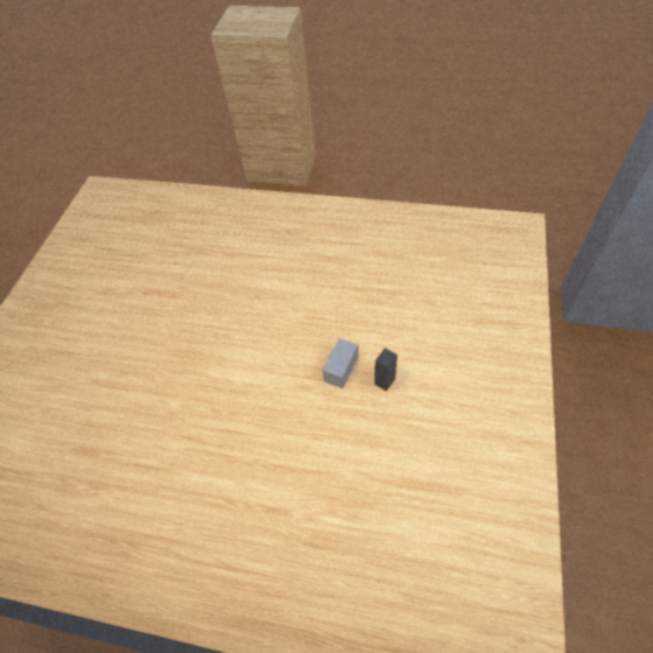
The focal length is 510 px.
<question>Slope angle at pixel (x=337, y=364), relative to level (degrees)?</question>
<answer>0°</answer>
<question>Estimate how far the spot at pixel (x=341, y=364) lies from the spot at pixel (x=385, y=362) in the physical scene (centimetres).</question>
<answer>10.2 cm</answer>
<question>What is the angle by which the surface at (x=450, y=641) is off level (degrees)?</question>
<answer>0°</answer>
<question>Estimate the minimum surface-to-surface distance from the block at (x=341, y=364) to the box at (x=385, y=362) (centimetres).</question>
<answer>5.5 cm</answer>
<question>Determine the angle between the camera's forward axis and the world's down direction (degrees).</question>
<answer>34°</answer>
